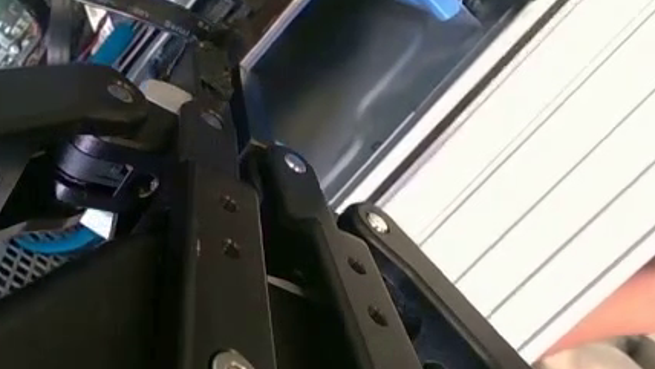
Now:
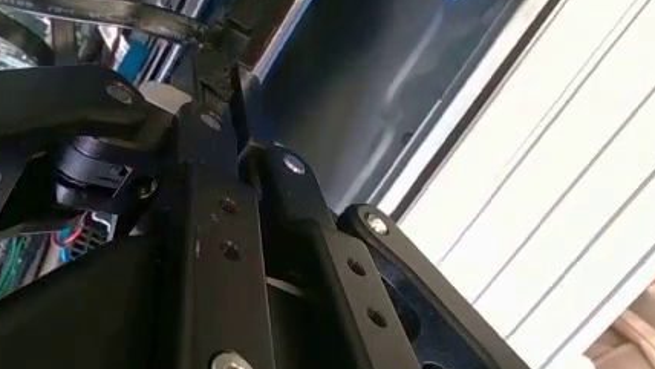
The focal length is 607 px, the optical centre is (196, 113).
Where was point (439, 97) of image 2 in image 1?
[413, 110]
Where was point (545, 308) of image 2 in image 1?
hidden
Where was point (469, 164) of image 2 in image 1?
[404, 207]
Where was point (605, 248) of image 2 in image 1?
[513, 307]
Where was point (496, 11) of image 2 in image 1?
[475, 39]
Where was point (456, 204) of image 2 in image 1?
hidden
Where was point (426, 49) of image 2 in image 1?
[400, 71]
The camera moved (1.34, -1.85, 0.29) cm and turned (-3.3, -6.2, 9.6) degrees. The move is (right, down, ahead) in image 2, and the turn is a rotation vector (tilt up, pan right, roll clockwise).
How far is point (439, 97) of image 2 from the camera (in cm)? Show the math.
In image 1: (413, 110)
Lens distortion: small
Corrected for the turn = (413, 110) rotated by (3.3, 6.2, -9.6) degrees = (484, 30)
Shift in y = 30 - 97 = -67 px
Pixels from centre = 30 - 113 = -83 px
Depth = (focal length * move down - pixels from centre * move ahead) / shift = (607 * (-1.85) - (-83) * 0.29) / (-67) = (-1122.95 - (-24.07)) / (-67) = -1098.88 / (-67) = 16.4 cm
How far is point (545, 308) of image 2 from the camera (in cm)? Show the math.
In image 1: hidden, so can't triangulate
Depth ≈ 39.3 cm
